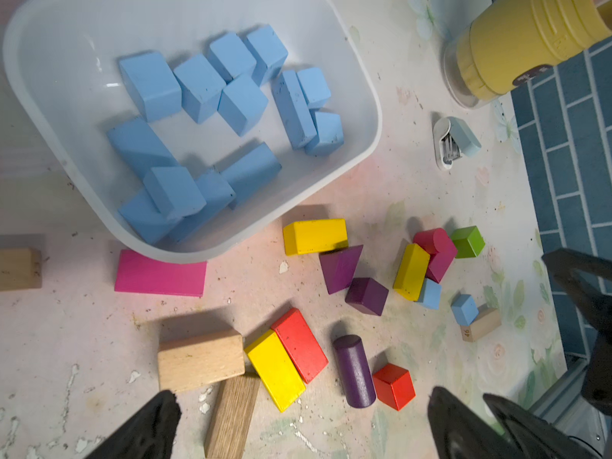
> Which direction, left or right, would you tug the blue block @ x=153, y=87 to get it nearer the middle of the image?
right
> To line the blue block @ x=153, y=87 up vertically with the yellow rectangular brick @ x=267, y=354 in the picture, must the blue block @ x=153, y=87 slide to the right?
yes
> Pushing a blind up over this picture from the bottom, which disappears first: the blue block @ x=153, y=87 or the red cube @ x=392, y=378?
the red cube
> A person faces the camera. To push the red cube @ x=392, y=378 toward the yellow rectangular brick @ x=267, y=354, which way should they slide it, their right or left?
right
